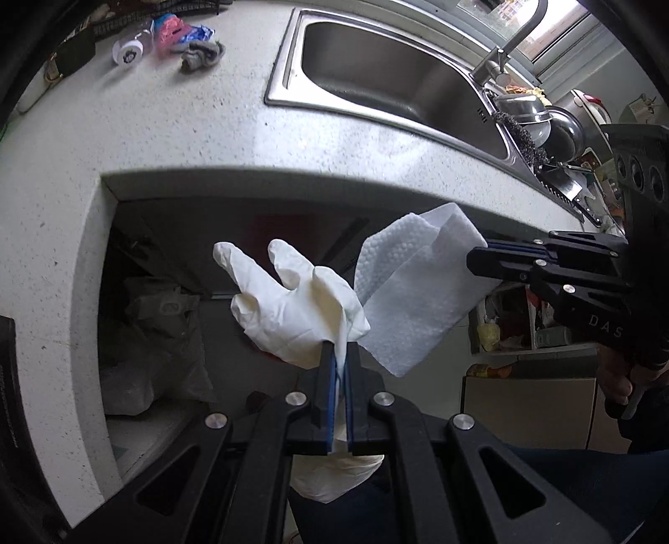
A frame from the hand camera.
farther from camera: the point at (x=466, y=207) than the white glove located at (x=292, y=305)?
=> Yes
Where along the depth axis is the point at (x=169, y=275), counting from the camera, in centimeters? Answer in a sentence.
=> Along the camera's viewing axis, the point at (x=169, y=275) is 48.6 centimeters out.
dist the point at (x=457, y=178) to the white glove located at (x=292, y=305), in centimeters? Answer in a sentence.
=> Taking depth into account, the point at (x=457, y=178) and the white glove located at (x=292, y=305) are 23.0 centimeters apart.
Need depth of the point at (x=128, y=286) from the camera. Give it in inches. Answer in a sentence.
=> In this image, the depth of the point at (x=128, y=286) is roughly 17.6 inches.
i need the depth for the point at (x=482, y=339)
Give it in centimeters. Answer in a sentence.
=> The camera sees the point at (x=482, y=339) at a depth of 126.5 centimeters.
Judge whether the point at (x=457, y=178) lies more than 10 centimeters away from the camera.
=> Yes
